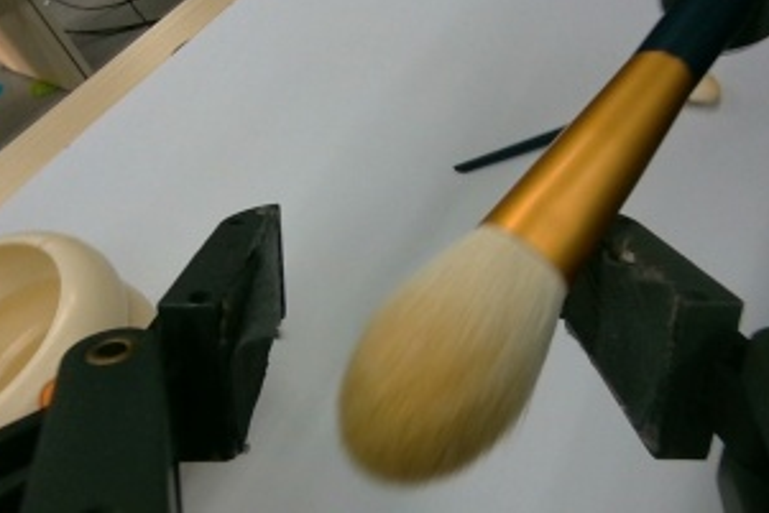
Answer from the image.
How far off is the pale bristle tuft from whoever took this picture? 7.5cm.
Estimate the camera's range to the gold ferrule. 8.6cm.
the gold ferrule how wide 1.4cm.
